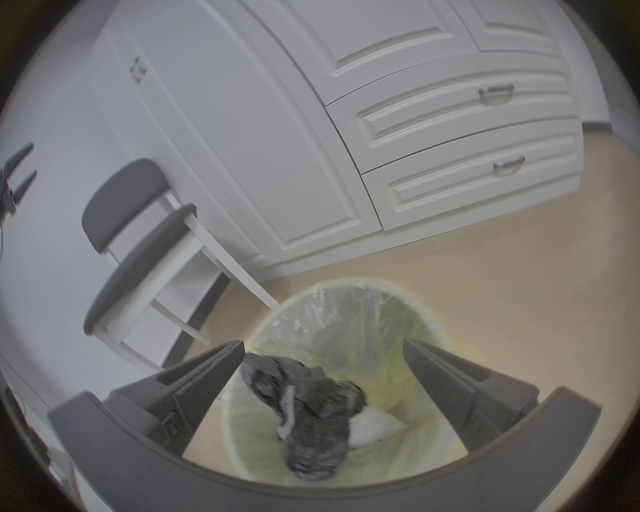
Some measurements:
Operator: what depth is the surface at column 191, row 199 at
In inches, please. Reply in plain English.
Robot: Along the camera's viewing axis, the surface at column 191, row 199 is 21.9 inches out.
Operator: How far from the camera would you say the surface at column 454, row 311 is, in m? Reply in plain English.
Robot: The camera is separated from the surface at column 454, row 311 by 0.300 metres.
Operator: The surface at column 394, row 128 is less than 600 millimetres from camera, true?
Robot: Yes.
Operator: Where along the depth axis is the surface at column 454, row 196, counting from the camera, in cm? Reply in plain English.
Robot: The camera is separated from the surface at column 454, row 196 by 37.2 centimetres.
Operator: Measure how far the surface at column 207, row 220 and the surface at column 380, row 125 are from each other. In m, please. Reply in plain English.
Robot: The actual distance between the surface at column 207, row 220 and the surface at column 380, row 125 is close to 0.673 metres.
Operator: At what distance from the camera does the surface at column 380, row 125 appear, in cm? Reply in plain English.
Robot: Seen from the camera, the surface at column 380, row 125 lies at a depth of 31.5 centimetres.
